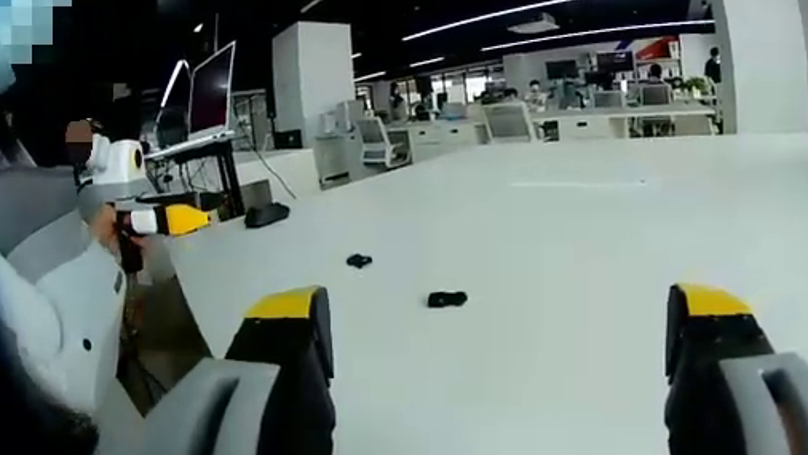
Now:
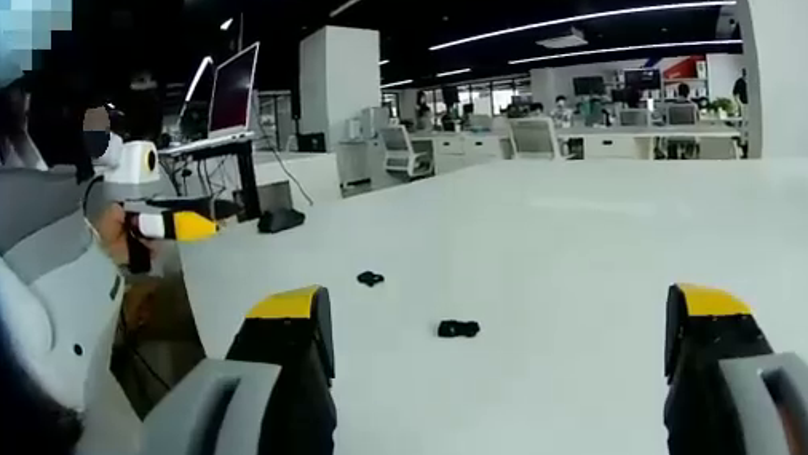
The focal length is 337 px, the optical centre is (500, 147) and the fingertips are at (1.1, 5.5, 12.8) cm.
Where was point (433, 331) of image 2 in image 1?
[423, 303]
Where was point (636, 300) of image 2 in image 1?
[624, 277]
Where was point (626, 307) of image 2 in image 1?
[613, 280]
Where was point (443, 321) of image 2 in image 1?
[431, 294]
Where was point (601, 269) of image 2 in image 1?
[585, 244]
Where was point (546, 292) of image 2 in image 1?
[532, 268]
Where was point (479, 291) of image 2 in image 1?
[467, 268]
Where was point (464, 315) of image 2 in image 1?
[452, 288]
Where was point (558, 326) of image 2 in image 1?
[545, 299]
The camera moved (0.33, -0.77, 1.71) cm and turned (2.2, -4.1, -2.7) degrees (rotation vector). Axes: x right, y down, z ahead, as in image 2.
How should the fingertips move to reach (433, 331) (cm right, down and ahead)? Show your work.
Same point in image 1: (423, 303)
Lens distortion: too large to triangulate
Depth by eye ≈ 25.0 cm
Right of the camera ≈ -5.6 cm
Down from the camera ≈ 15.5 cm
Offset = (right, down, depth) − fingertips = (-5.6, 15.5, 25.0) − (1.1, 5.5, 12.8) = (-6.7, 10.0, 12.2) cm
Is that point where the fingertips would close? no
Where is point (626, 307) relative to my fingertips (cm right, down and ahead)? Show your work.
Same point in image 1: (613, 280)
Lens distortion: too large to triangulate
Depth by eye ≈ 26.3 cm
Right of the camera ≈ 11.4 cm
Down from the camera ≈ 14.4 cm
Offset = (right, down, depth) − fingertips = (11.4, 14.4, 26.3) − (1.1, 5.5, 12.8) = (10.3, 8.9, 13.5) cm
Is that point where the fingertips would close? no
